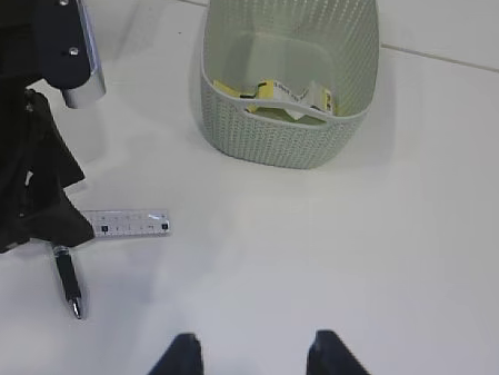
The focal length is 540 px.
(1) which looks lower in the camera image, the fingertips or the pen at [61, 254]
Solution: The fingertips.
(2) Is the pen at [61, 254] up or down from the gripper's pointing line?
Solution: Down.
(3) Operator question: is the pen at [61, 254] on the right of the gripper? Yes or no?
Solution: No.
